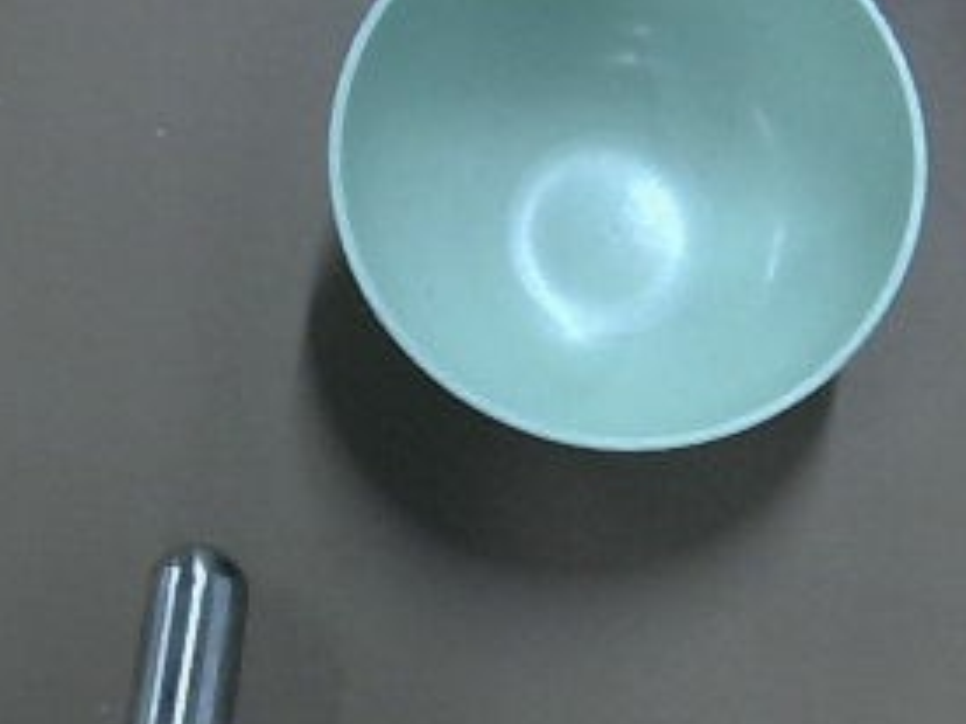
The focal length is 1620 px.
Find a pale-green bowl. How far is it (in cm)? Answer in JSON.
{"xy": [628, 138], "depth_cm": 40.8}
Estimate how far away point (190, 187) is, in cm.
41.8
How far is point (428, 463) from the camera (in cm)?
40.9
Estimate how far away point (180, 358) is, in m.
0.412
